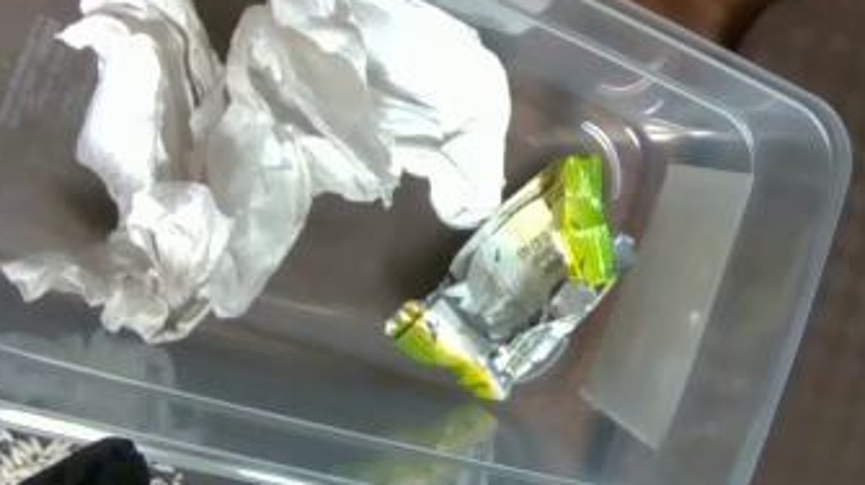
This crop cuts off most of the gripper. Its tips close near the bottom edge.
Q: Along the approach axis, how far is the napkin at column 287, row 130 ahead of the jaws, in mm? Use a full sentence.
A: Along the tool axis, the napkin at column 287, row 130 sits beyond the tool tip by 134 mm.
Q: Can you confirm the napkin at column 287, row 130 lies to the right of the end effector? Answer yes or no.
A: No
